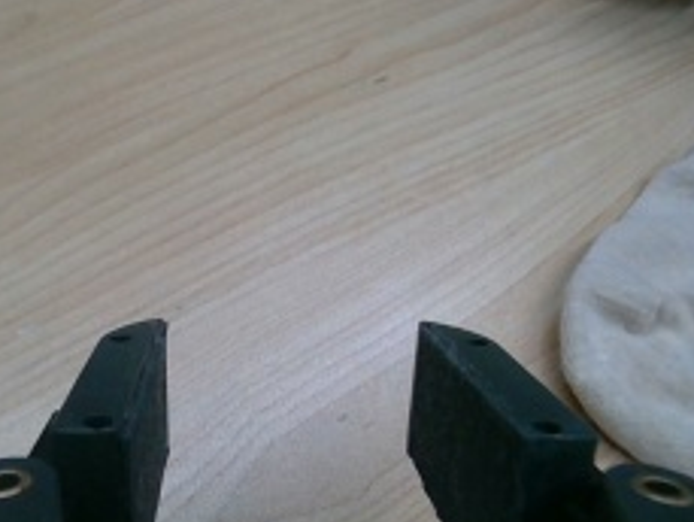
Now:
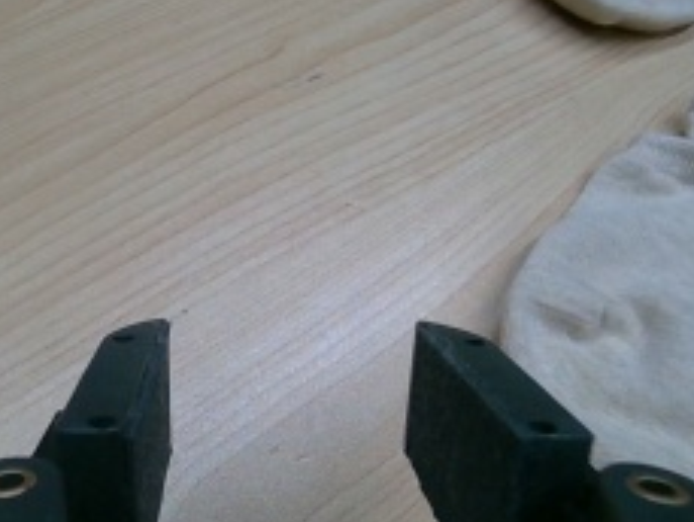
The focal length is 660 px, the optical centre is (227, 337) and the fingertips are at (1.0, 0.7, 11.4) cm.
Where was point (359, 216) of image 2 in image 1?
[423, 209]
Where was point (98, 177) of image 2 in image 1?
[175, 163]
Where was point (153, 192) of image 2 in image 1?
[227, 179]
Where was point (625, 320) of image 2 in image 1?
[681, 316]
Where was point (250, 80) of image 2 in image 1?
[318, 80]
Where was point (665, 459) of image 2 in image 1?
out of view
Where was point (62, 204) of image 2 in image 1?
[141, 186]
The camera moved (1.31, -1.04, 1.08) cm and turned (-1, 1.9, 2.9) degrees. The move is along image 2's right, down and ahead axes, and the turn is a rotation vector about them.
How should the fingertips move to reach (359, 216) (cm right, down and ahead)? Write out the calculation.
Match in image 1: (423, 209)
Lens distortion: small
Corrected for the turn = (423, 209) rotated by (1, -1.9, -2.9) degrees = (393, 189)
Disparity in x = 393 - 359 = 34 px
Pixels from centre = 393 - 227 = 166 px
Depth = (focal length × move right - pixels from centre × move ahead) / disparity = (660 × 1.31 - 166 × 1.08) / 34 = (864.6 - 179.28) / 34 = 685.32 / 34 = 20.2 cm
Right of the camera = (x - centre x) × depth / focal length = (359 - 227) × 20.2 / 660 = 4.0 cm
Down from the camera = (y - centre y) × depth / focal length = (216 - 337) × 20.2 / 660 = -3.7 cm
From the fingertips = (right, down, depth) - fingertips = (4.0, -3.7, 20.2) - (1.0, 0.7, 11.4) = (3.0, -4.4, 8.8) cm
Between the fingers? no
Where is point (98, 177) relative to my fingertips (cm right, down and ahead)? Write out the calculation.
Match in image 1: (175, 163)
Lens distortion: small
Corrected for the turn = (175, 163) rotated by (1, -1.9, -2.9) degrees = (144, 153)
Disparity in x = 144 - 98 = 46 px
Pixels from centre = 144 - 227 = -83 px
Depth = (focal length × move right - pixels from centre × move ahead) / disparity = (660 × 1.31 - (-83) × 1.08) / 46 = (864.6 - (-89.64)) / 46 = 954.24 / 46 = 20.7 cm
Right of the camera = (x - centre x) × depth / focal length = (98 - 227) × 20.7 / 660 = -4.0 cm
Down from the camera = (y - centre y) × depth / focal length = (177 - 337) × 20.7 / 660 = -5.0 cm
From the fingertips = (right, down, depth) - fingertips = (-4.0, -5.0, 20.7) - (1.0, 0.7, 11.4) = (-5.0, -5.7, 9.3) cm
Between the fingers? no
